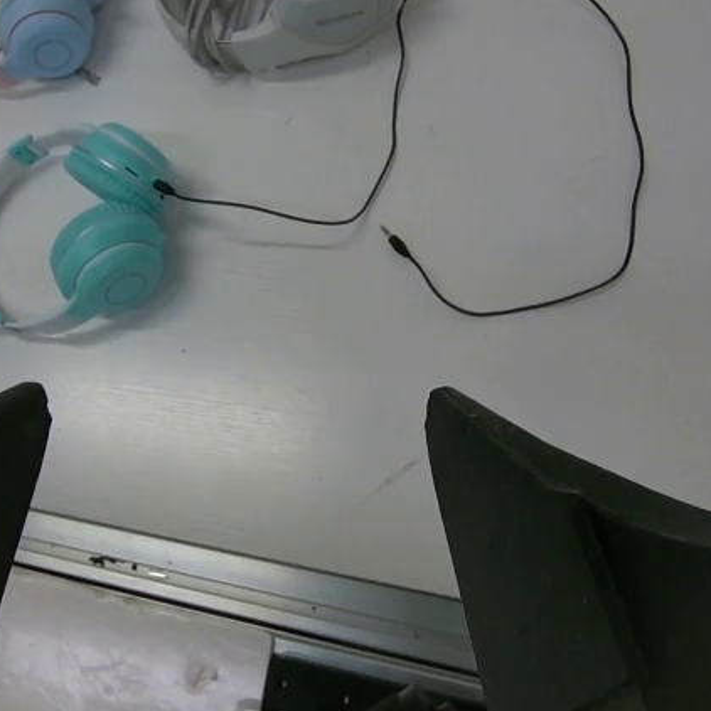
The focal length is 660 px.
Along where the gripper points, the separation between its tips and the headphones seen at x=106, y=265 is 248 mm.
From the hand's current position, the headphones seen at x=106, y=265 is to the left.
